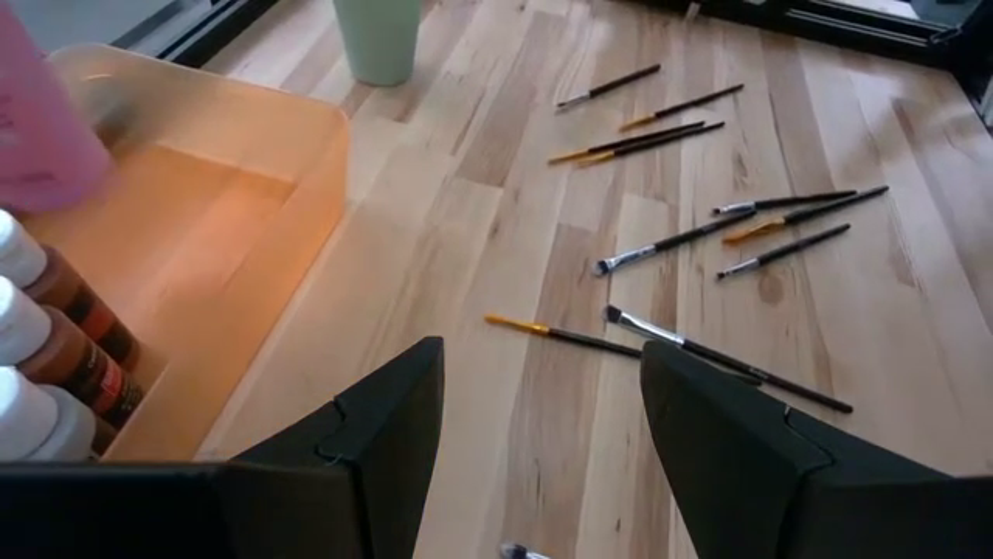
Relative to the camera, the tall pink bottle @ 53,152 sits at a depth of 0.241m.
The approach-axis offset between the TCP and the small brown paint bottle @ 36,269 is 0.087m.
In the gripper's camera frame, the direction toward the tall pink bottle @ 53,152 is up.
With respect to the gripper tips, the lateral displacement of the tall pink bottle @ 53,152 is 0.227m left.
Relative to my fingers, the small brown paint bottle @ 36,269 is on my left.
